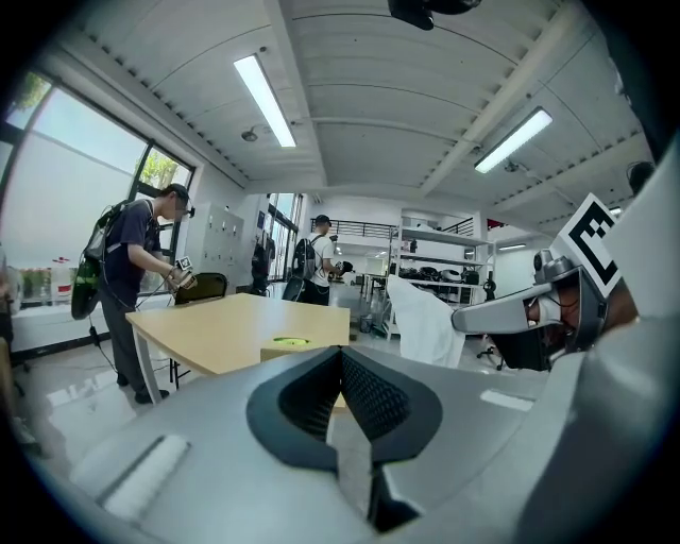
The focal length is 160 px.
Say which is more distant from the camera: the spot at (x=275, y=160) or the spot at (x=265, y=262). Tell me briefly.
Farther: the spot at (x=265, y=262)
How far does the spot at (x=271, y=170) sit from the spot at (x=275, y=160)? Tell me briefly.
About 0.36 m apart.
Could you check which is nearer to the camera, the spot at (x=470, y=142) or the spot at (x=481, y=291)? Tell me briefly.
The spot at (x=470, y=142).
From this vantage point, how far off is the spot at (x=219, y=202)? Tell me briefly.
Somewhere near 2.42 m.
what is distance of the spot at (x=439, y=196) to the camera
Tell me briefly.
The spot at (x=439, y=196) sits about 2.84 m away.
depth of the spot at (x=271, y=170)
Tell me briefly.
Estimated at 2.67 m.
